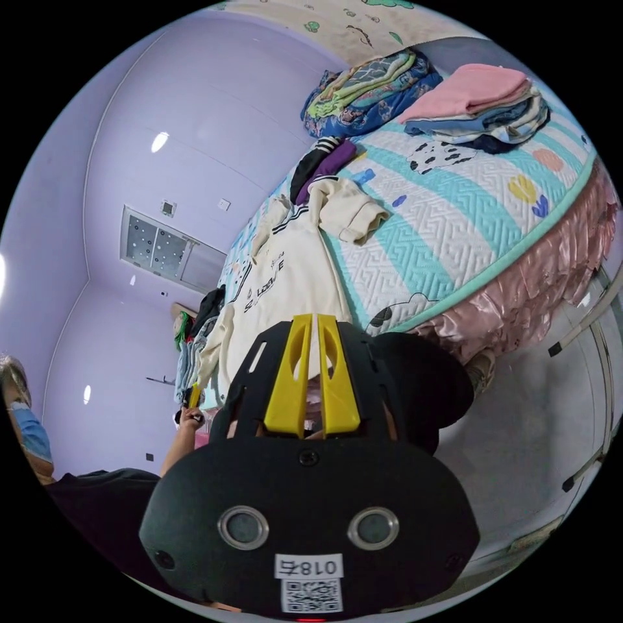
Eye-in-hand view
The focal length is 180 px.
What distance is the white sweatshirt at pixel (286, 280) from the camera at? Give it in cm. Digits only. 47.8
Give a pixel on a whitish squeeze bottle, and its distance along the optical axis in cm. whitish squeeze bottle not visible
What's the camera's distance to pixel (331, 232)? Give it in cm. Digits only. 38.1
